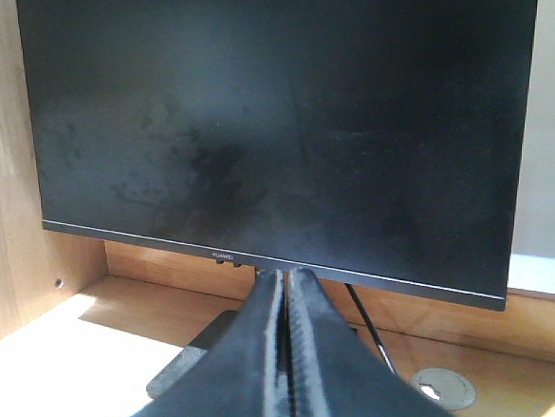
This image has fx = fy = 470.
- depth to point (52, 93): 55.2cm
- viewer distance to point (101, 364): 60.6cm
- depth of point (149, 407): 6.3cm
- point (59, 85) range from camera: 54.4cm
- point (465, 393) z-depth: 52.7cm
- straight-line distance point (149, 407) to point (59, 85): 56.3cm
